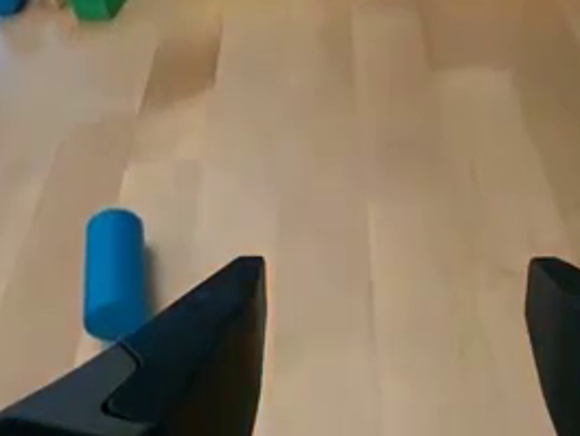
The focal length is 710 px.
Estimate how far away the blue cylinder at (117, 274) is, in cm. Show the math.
Real size ≈ 2.7 cm
Edge pixels: (86, 274), (145, 274)
Apparent size = 145 − 86 = 59 px
Depth = focal length × real size ÷ apparent size = 710 × 2.7 ÷ 59 = 32.5 cm
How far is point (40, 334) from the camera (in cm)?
34.0
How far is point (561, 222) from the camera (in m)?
0.345
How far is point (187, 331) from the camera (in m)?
0.079
